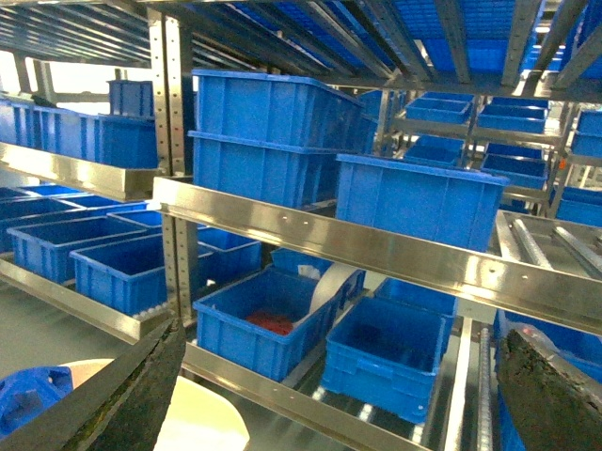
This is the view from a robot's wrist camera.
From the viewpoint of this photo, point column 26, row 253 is 168 cm away.
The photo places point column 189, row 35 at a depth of 112 cm.
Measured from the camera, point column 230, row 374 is 122 cm away.
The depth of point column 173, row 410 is 32 cm.
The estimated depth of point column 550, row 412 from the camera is 8 cm.
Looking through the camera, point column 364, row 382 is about 112 cm away.
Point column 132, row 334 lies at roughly 141 cm from the camera.
